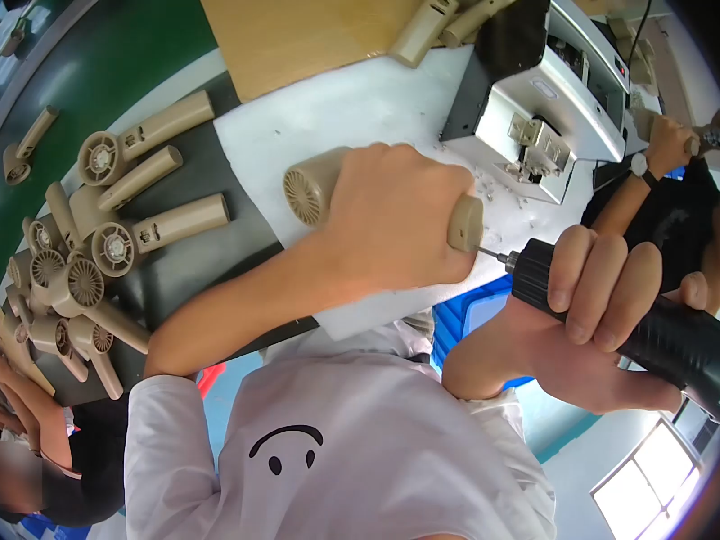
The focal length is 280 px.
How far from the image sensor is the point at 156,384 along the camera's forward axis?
18.5 centimetres

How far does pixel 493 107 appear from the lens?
18.4 centimetres

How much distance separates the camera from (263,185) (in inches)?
9.78

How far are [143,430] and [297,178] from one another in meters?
0.254

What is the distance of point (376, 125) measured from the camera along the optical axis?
0.805 ft

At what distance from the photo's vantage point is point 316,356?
1.272 ft

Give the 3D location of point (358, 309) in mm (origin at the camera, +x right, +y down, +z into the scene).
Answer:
(-1, 43, 301)

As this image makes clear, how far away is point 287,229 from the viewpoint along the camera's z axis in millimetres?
262

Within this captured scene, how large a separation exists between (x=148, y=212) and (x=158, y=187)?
3.1cm

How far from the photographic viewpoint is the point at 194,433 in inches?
6.86

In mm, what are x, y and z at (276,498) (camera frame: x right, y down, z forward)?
(-55, 171, 147)

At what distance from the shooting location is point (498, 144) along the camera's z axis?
19.5 cm

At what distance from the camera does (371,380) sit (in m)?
0.308

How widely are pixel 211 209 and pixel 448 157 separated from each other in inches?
9.76

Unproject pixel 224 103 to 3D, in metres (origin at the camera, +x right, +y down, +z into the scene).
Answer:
(-0.128, -0.164, 0.212)

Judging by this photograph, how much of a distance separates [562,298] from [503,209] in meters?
0.223
